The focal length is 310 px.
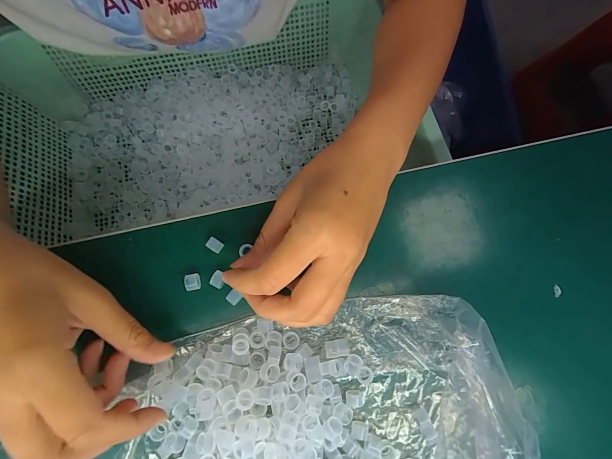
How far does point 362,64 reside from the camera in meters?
0.38

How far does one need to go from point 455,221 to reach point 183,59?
76.7cm

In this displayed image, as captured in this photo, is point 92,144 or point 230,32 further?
point 92,144

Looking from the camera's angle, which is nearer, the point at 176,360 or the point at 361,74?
the point at 176,360

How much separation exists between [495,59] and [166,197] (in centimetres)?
85.2

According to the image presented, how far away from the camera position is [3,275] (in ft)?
0.55

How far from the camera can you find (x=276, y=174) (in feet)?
1.21

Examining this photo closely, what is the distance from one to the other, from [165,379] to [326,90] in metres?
0.38

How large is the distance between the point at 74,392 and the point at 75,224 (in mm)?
271

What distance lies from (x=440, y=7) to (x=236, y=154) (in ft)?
0.81

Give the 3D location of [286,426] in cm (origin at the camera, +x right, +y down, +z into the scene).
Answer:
(-1.3, 12.7, 20.1)

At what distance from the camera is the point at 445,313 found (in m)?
0.23

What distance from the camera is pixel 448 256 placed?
0.86 m

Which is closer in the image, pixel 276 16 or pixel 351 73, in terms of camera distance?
pixel 276 16

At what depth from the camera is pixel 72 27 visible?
27.5cm

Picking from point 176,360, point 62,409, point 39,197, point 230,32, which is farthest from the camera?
point 39,197

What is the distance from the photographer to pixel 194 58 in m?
0.39

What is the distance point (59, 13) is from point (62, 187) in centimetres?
18.6

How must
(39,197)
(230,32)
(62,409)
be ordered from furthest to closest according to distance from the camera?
(39,197), (230,32), (62,409)

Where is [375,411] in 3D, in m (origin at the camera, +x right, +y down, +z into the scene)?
(0.050, 0.133, 0.228)

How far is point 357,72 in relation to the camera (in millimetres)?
396

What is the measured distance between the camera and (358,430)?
220 millimetres

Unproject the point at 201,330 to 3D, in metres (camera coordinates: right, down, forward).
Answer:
(-0.078, 0.075, 0.232)
